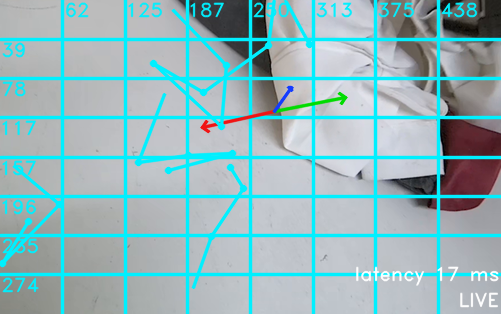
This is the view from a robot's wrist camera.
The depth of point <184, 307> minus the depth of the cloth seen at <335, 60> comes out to -10.8 cm.
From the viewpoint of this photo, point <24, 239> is 24.0 cm away.
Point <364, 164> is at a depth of 38.5 cm.
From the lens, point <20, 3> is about 33.2 cm away.
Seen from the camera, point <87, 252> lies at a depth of 25.3 cm.
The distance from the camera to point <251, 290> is 29.0 cm.
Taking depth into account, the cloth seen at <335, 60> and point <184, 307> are 24.8 cm apart.
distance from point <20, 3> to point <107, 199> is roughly 20.1 cm
